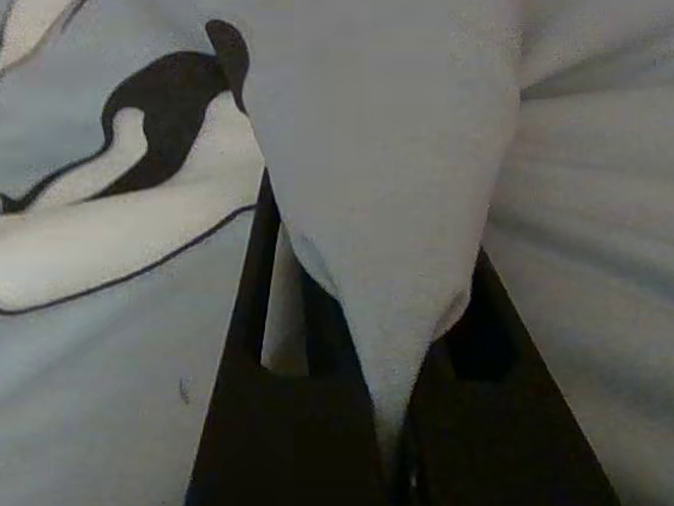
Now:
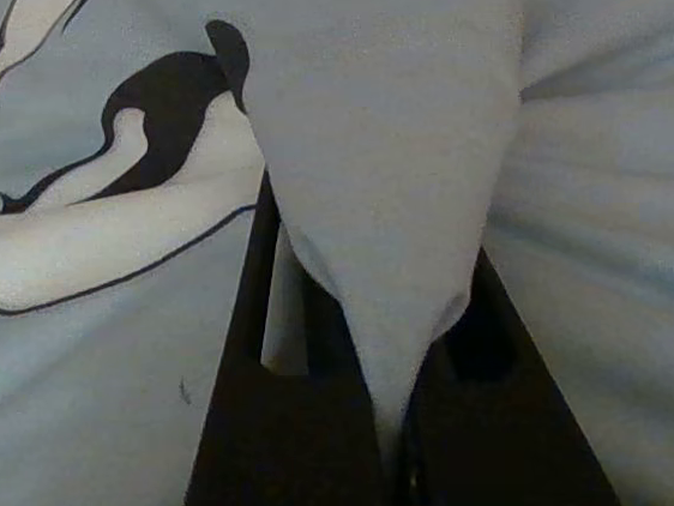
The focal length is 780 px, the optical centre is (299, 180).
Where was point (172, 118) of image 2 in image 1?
moved
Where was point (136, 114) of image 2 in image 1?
moved
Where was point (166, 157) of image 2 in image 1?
moved
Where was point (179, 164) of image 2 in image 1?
moved
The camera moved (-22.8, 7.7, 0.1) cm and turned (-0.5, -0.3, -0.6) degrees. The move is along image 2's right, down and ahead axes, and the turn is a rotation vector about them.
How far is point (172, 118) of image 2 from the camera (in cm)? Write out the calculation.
In image 1: it moved, so can't triangulate
Depth ≈ 16.7 cm
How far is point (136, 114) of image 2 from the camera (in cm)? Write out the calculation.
In image 1: it moved, so can't triangulate
Depth ≈ 17.4 cm
